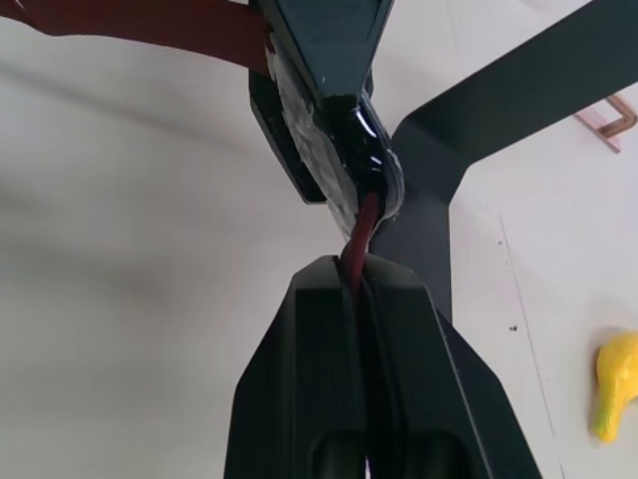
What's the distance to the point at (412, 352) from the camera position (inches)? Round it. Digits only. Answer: 3
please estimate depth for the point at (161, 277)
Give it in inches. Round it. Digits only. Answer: 7
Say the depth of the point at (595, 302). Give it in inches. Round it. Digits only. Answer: 14
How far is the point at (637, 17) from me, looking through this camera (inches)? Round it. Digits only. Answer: 7
